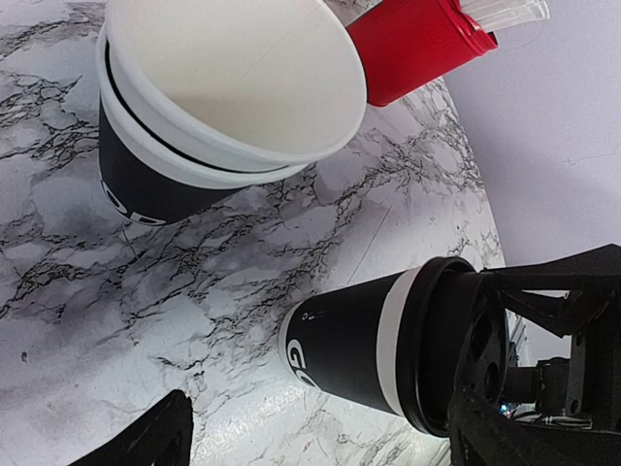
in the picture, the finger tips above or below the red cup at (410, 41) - below
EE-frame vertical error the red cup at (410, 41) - up 14.8 cm
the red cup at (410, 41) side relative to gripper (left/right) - right
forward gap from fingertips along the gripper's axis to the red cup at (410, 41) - 25.3 cm
